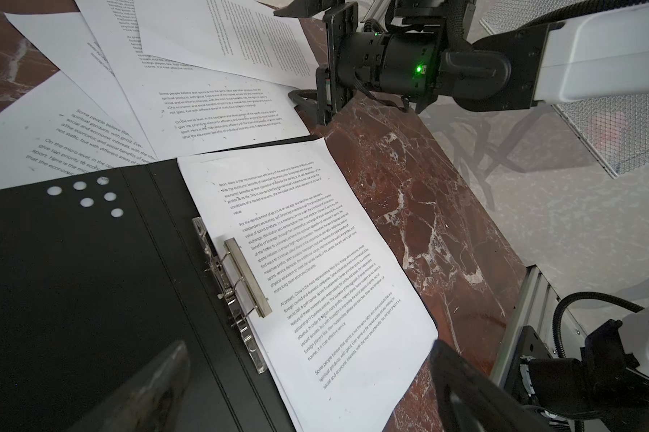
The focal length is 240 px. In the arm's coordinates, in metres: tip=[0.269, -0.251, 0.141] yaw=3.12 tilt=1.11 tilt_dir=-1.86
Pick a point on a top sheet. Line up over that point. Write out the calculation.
Top sheet: at (231, 37)
Where the gripper would land: (227, 372)
Offset right in the image ≈ -0.072 m
Offset up in the image ≈ 0.419 m
Image right, in the arm's axes = (cos(yaw), sin(yaw)) = (cos(3.12), sin(3.12)) = (-1.000, 0.022)
Image up, in the arm's axes = (-sin(yaw), cos(yaw)) = (-0.022, -1.000)
Move = offset right * image right + offset up * image up = -0.072 * (-1.000, 0.022) + 0.419 * (-0.022, -1.000) = (0.063, -0.421) m
Target = tip + move = (0.269, -0.251) + (0.063, -0.421) = (0.332, -0.672) m
Length of the move = sqrt(0.063^2 + (-0.421)^2) = 0.426 m
Lined up already (within 0.02 m)? 0.426 >= 0.02, so no
